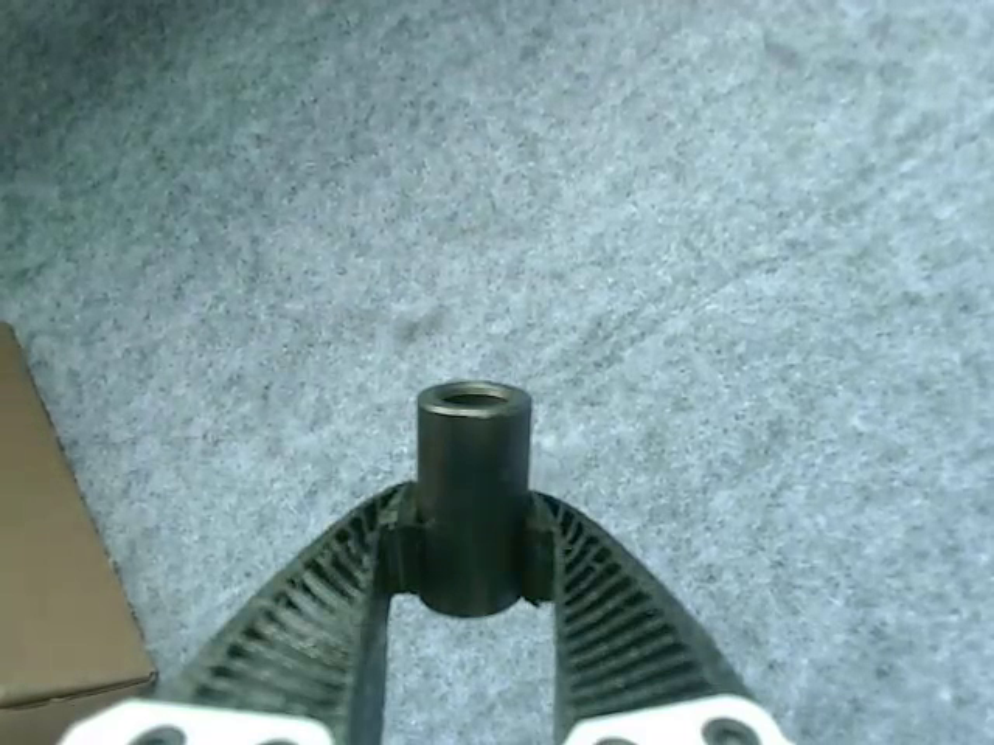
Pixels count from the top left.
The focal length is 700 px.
Judging by the image, how wide do you think the black sleeve is? Answer in a sentence.
Answer: The real width of the black sleeve is roughly 1.9 cm.
Before I go further, how long is the black sleeve? Answer in a sentence.
Answer: In real life, the black sleeve is about 4.0 cm long.
